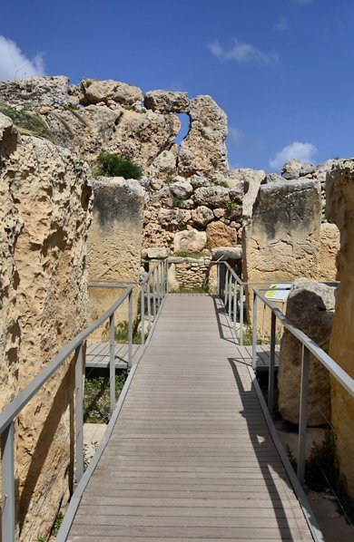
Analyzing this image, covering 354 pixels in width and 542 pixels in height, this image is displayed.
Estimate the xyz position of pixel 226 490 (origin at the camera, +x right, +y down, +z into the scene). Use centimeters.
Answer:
(31, 137, 274)

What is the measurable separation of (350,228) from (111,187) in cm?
495

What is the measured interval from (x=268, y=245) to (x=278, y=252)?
0.70 ft

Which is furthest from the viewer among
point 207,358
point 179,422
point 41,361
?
point 207,358

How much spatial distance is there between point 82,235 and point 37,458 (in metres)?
1.54

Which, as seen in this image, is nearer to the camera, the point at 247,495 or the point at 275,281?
the point at 247,495

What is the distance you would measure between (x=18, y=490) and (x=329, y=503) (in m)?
2.02

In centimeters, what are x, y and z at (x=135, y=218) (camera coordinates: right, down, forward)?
(-69, -88, 740)

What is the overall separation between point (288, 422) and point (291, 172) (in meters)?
13.9

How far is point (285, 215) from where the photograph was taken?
757 centimetres

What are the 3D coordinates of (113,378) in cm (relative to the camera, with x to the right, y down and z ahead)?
(-54, 90, 370)

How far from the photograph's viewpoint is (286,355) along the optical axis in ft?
14.0

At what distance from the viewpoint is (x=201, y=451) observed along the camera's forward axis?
3.25m

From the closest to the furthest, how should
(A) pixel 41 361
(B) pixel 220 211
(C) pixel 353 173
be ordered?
(A) pixel 41 361, (C) pixel 353 173, (B) pixel 220 211

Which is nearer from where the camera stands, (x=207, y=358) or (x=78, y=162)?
(x=78, y=162)

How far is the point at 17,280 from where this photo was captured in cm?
237

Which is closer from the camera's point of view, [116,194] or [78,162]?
[78,162]

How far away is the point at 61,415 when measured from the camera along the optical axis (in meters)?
2.76

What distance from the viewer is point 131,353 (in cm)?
498

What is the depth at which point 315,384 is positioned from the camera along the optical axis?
3.97 meters

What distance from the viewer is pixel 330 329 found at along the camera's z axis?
162 inches

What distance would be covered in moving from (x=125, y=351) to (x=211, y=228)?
8.33 metres

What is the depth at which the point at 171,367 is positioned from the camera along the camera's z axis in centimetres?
517
